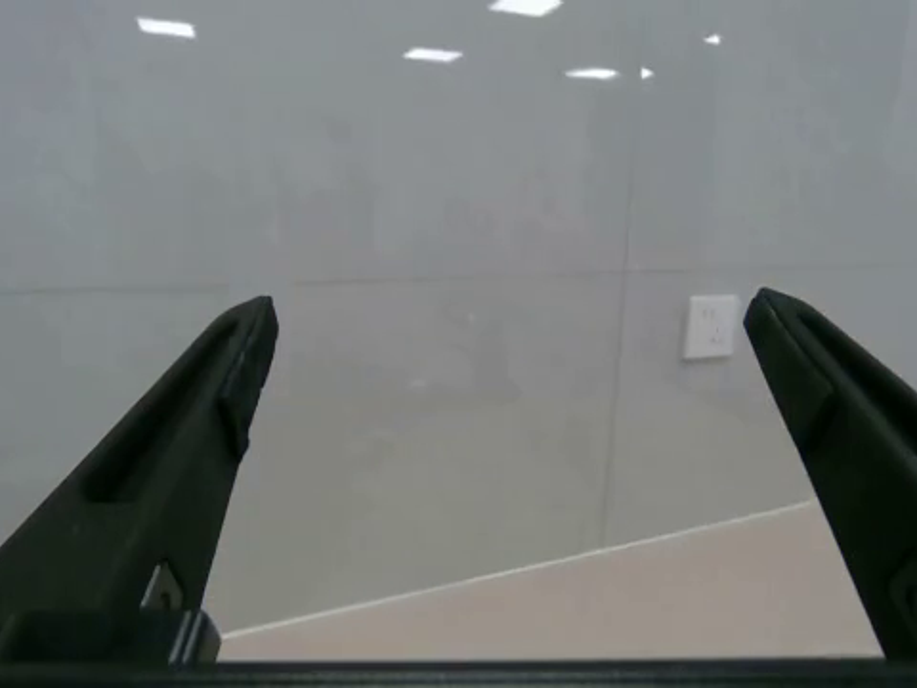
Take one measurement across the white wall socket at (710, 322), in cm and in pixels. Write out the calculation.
Real size ≈ 9.5 cm
Edges: (710, 295), (710, 358)
Apparent size = 358 - 295 = 63 px
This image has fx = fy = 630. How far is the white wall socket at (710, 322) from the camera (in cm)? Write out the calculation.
Depth = focal length * real size / apparent size = 630 * 9.5 / 63 = 95.0 cm
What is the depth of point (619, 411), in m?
0.878
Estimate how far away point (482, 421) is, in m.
0.785
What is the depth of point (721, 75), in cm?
80.8
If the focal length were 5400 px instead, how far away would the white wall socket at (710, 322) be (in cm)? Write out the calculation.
Depth = focal length * real size / apparent size = 5400 * 9.5 / 63 = 814.3 cm
